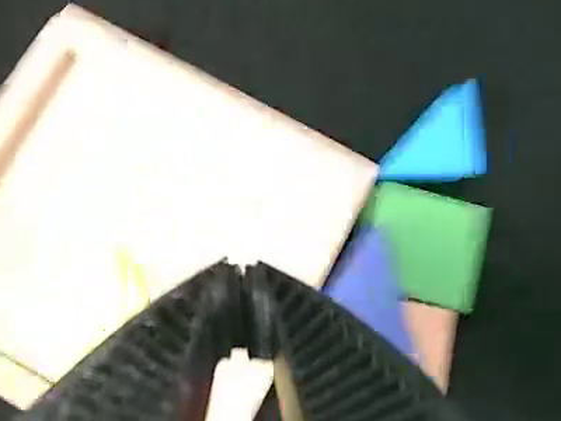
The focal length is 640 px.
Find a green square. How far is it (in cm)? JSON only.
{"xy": [435, 232], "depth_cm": 21.4}
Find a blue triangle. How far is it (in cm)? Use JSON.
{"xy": [442, 148], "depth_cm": 22.1}
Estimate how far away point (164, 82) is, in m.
0.229
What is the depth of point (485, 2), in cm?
24.4
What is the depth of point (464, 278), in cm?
21.3
